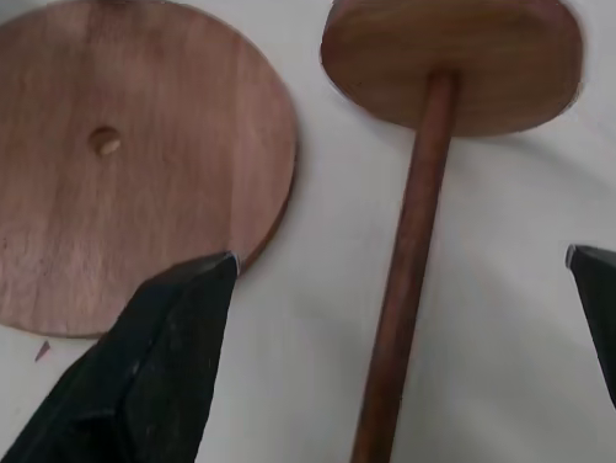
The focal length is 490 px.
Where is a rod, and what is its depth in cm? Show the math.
Location: (403, 282)
Edge pixels: (385, 291), (420, 298)
Size in the image = sqrt((420 - 385)**2 + (298 - 291)**2) = 36 px
Physical size ~ 1.1 cm
Distance = focal length * physical size / size in the image = 490 * 1.1 / 36 = 15.0 cm
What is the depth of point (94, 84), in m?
0.203
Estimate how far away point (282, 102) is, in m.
0.214
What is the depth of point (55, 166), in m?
0.187
